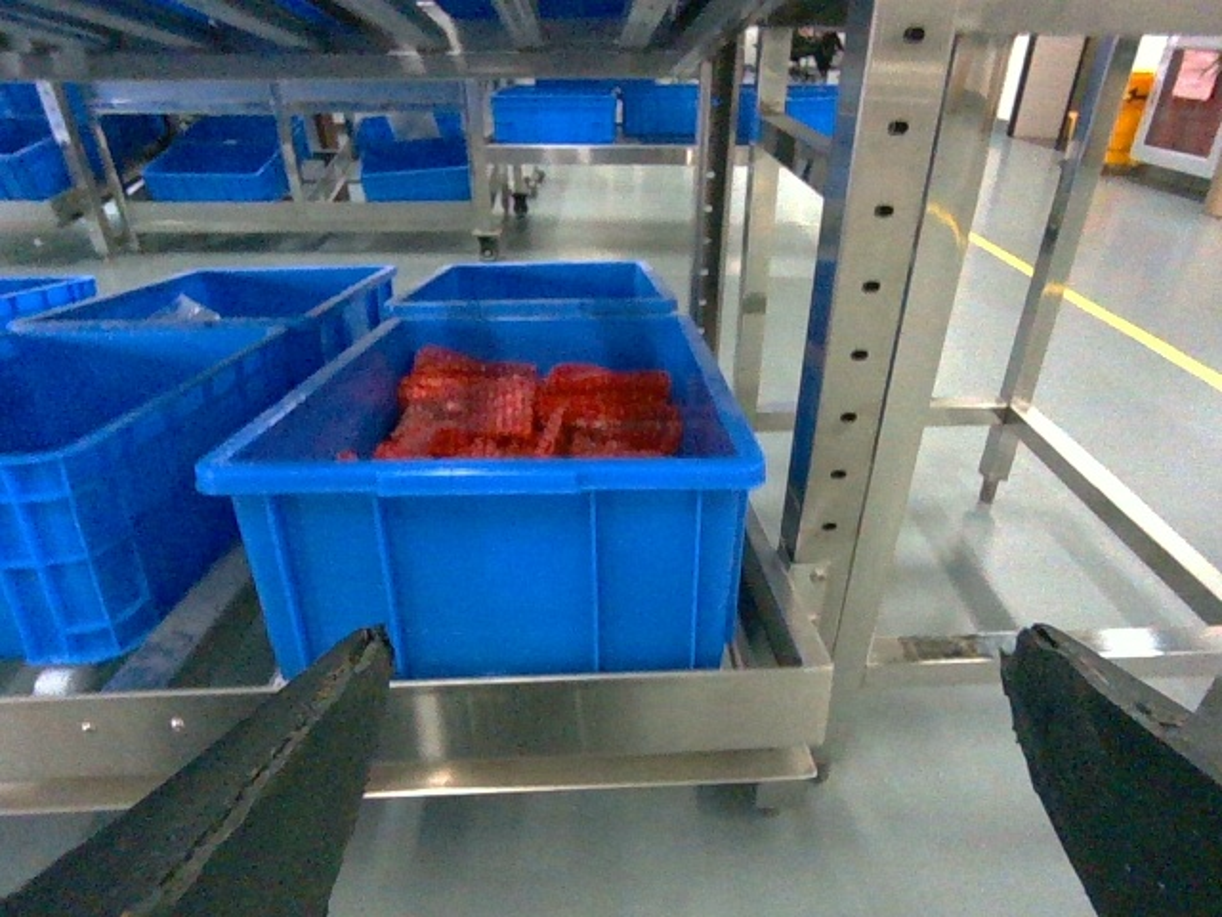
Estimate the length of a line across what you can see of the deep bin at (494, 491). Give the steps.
Real span: about 32.9 cm
Endpoints: (205, 491), (747, 491)
Span in the image = 747 - 205 = 542 px
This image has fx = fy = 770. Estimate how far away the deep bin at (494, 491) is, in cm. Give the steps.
Distance = focal length * real span / span in the image = 770 * 32.9 / 542 = 46.7 cm
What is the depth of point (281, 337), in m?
0.84
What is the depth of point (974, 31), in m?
0.46
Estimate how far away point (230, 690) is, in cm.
49.6
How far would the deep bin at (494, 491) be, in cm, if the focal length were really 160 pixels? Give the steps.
Distance = focal length * real span / span in the image = 160 * 32.9 / 542 = 9.7 cm
